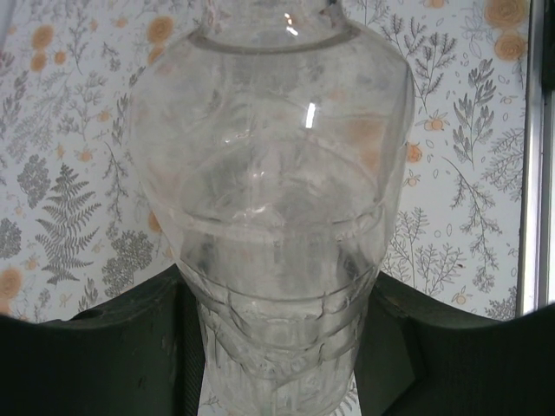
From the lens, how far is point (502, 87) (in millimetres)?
331

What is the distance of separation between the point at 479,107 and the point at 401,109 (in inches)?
2.88

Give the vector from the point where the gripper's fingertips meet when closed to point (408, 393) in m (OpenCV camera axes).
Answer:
(0.026, 0.019, -0.082)

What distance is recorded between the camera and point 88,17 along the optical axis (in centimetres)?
48.7

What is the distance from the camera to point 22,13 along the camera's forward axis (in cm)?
52.5

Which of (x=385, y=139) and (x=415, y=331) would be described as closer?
(x=415, y=331)

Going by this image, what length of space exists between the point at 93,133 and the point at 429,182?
1.366 feet

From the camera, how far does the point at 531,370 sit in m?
0.04

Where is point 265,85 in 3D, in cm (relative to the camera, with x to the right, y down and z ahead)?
(-1.0, -14.1, 38.8)

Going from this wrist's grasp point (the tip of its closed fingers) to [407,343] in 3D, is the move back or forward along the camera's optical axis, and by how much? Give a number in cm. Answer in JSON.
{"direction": "back", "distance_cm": 8.4}

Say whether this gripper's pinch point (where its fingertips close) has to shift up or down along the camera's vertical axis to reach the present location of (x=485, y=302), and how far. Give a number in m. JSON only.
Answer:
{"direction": "down", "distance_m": 0.066}

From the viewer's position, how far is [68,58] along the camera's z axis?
482 millimetres

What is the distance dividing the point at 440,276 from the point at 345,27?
28.7cm

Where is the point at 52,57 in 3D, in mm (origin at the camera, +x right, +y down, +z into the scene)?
(-324, -221, 491)

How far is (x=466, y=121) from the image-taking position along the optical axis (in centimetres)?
33.4

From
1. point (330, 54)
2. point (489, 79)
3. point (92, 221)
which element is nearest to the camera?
point (489, 79)

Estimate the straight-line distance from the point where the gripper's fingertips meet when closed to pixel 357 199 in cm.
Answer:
21.7

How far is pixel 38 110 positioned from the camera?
48.0 cm

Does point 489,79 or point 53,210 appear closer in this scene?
point 489,79

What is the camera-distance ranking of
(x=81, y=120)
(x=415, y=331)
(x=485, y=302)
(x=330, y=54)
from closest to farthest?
(x=415, y=331) < (x=485, y=302) < (x=330, y=54) < (x=81, y=120)

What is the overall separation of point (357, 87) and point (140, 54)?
29.3 centimetres

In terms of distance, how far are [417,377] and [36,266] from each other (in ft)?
1.64

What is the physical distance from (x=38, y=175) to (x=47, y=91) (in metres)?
0.12

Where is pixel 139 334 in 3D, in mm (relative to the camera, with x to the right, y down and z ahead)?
(-28, 26, 69)

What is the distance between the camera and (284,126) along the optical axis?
374 millimetres

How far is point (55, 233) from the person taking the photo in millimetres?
435

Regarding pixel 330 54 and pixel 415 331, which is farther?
pixel 330 54
